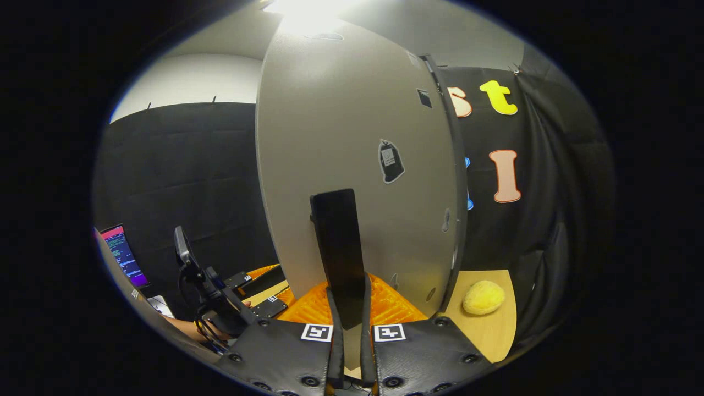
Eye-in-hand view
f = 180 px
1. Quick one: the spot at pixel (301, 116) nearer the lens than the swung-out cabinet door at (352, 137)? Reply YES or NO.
YES
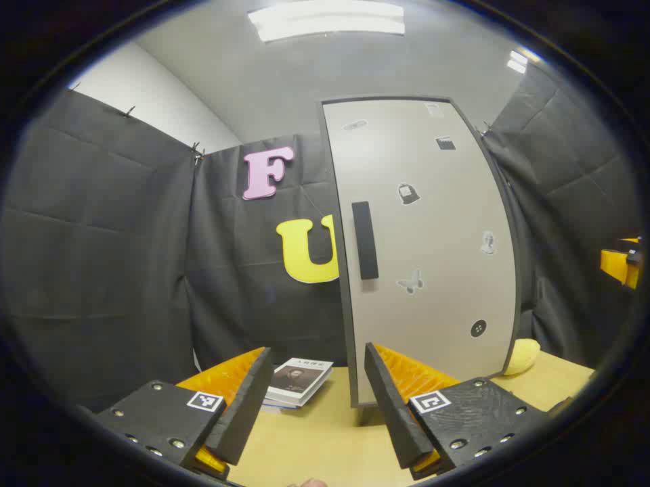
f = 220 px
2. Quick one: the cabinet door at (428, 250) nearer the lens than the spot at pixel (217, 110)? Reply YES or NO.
YES
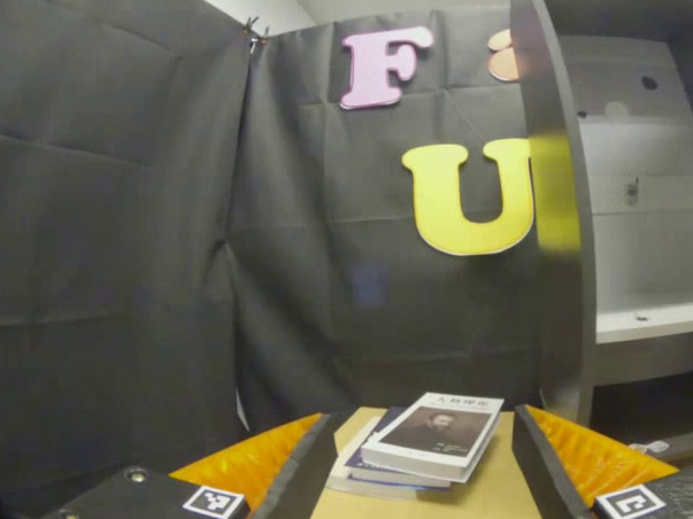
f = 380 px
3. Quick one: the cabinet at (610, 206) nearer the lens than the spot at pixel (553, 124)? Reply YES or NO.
NO
